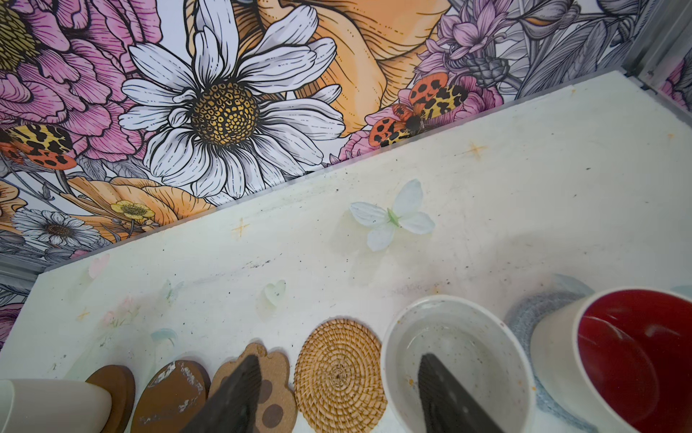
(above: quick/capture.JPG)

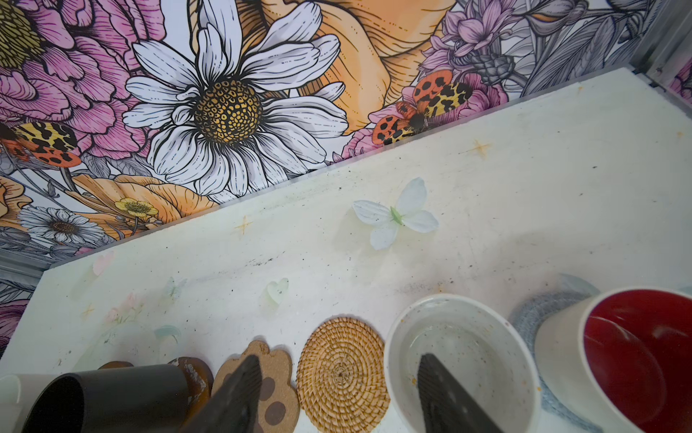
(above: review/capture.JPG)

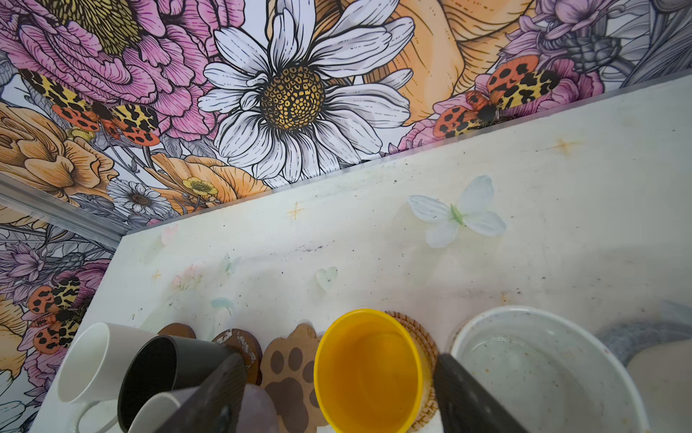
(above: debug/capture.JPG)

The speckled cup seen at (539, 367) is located 21 cm from the end effector's fingertips.
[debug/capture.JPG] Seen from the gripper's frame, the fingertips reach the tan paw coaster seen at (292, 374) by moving 5 cm to the left, 19 cm down and 13 cm forward.
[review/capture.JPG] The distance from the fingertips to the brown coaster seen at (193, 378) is 30 cm.
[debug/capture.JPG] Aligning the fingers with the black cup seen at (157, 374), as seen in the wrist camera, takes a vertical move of 18 cm down.
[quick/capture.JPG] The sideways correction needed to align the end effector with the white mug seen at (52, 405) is 31 cm to the left.
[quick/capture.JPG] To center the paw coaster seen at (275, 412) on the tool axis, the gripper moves 7 cm to the left and 20 cm down.
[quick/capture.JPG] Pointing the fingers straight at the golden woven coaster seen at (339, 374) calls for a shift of 0 cm to the right and 16 cm down.
